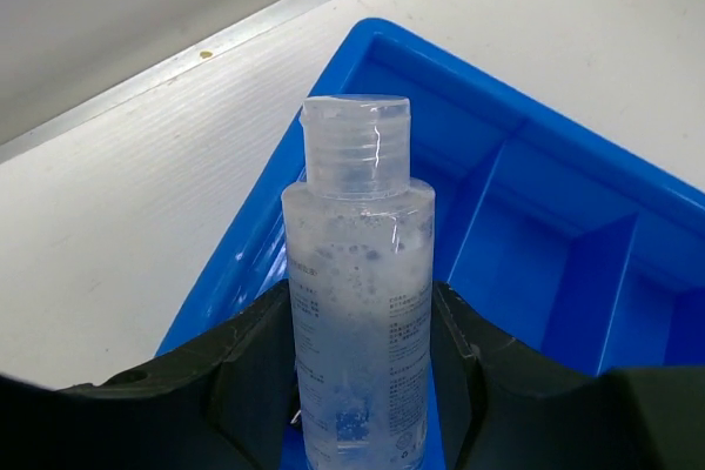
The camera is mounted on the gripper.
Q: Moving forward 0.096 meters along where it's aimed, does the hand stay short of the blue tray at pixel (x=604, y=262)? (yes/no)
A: no
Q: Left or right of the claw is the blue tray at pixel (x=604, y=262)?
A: right
